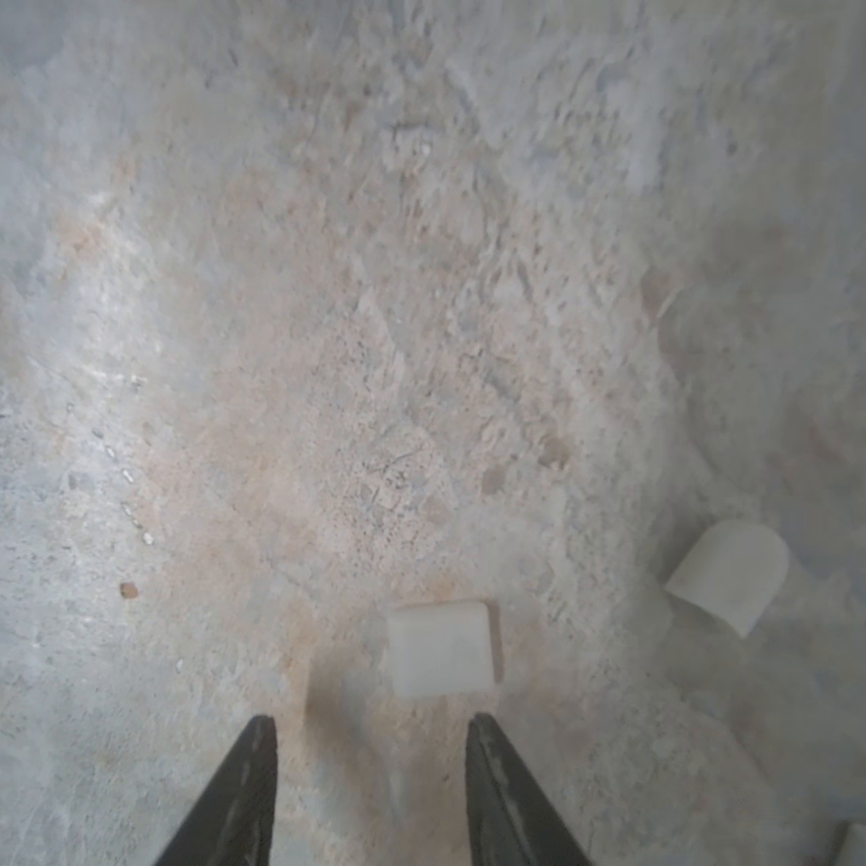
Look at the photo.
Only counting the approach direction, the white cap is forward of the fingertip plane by 1.4 centimeters.
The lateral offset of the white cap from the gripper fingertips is 1.5 centimeters to the right.
